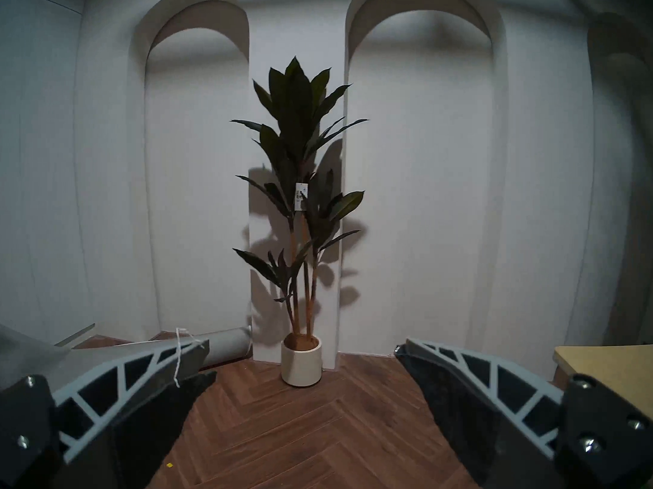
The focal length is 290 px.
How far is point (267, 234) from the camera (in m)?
1.58
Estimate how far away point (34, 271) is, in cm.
145.1
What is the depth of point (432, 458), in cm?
103.8
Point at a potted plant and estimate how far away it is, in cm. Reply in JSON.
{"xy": [298, 103], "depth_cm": 112.4}
